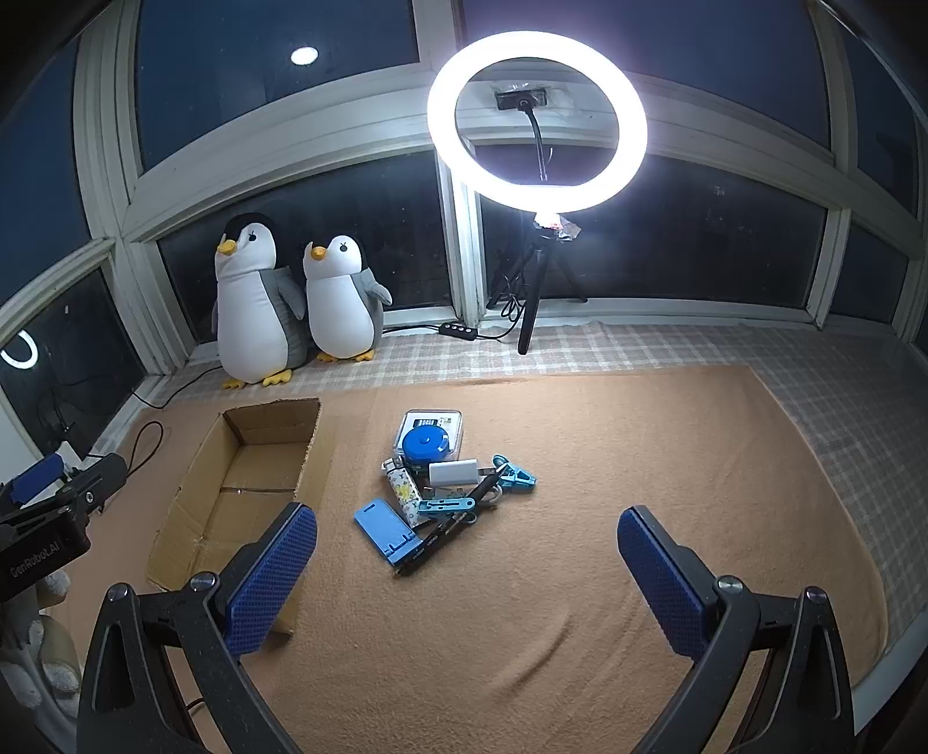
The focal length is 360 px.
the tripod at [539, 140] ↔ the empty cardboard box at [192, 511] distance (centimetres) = 61.8
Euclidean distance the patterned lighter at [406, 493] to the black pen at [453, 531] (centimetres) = 6.0
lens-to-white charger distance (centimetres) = 33.3
